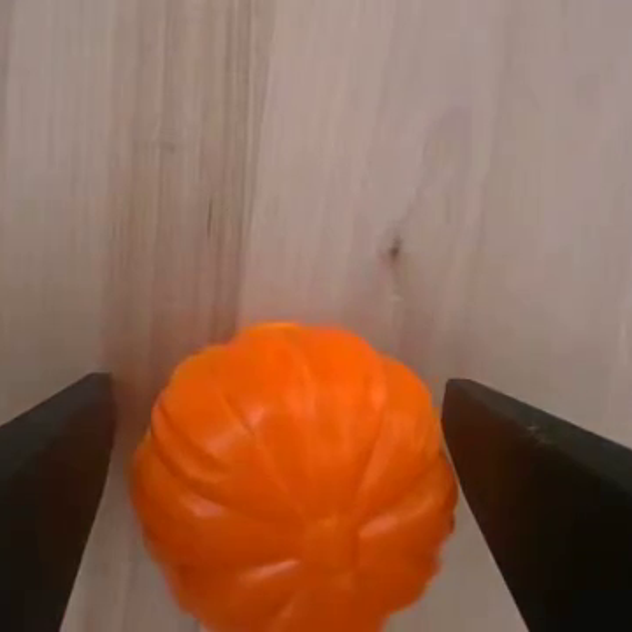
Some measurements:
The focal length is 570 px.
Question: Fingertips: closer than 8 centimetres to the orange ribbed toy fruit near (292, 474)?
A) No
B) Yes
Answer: B)

